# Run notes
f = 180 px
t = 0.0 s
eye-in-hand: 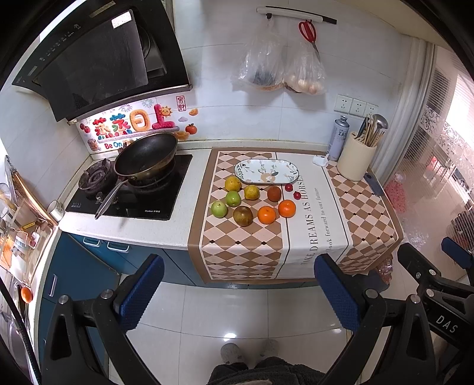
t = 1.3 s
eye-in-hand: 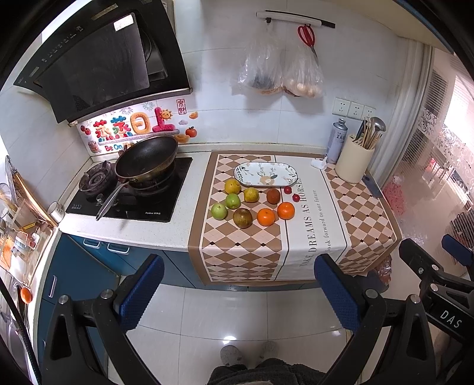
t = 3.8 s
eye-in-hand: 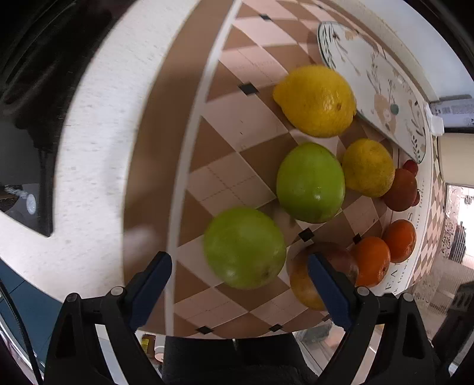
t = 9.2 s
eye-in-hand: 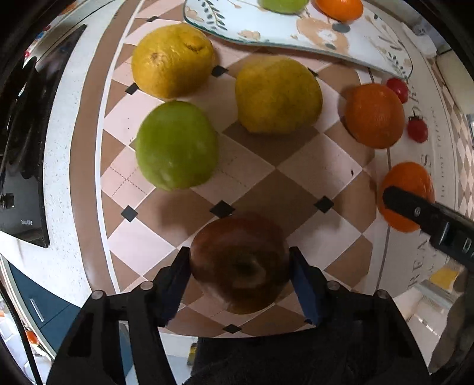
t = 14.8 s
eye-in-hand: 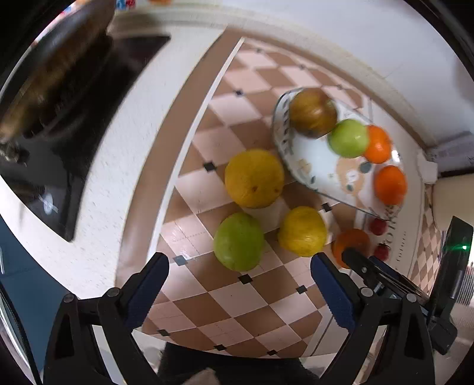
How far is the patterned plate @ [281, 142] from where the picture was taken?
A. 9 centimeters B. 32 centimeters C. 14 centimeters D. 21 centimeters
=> D.
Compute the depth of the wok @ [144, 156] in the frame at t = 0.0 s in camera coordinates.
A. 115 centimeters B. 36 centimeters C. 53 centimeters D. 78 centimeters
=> D.
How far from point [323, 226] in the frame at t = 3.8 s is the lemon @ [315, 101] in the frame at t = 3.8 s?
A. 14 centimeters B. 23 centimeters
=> A.
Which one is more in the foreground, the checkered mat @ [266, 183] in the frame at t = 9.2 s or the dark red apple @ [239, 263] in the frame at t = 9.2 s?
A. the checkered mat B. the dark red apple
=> B.
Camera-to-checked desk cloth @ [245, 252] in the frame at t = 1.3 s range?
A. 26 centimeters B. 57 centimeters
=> B.
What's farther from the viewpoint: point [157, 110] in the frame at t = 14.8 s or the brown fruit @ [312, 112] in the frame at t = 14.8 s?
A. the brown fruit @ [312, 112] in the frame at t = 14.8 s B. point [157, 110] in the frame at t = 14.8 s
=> B.
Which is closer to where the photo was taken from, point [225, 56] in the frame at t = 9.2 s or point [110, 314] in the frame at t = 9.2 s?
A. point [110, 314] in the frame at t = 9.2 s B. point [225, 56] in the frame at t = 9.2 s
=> A.
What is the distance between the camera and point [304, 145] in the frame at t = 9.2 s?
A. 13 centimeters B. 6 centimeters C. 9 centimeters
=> A.
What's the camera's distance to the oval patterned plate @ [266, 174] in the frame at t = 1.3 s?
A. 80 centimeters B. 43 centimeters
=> A.
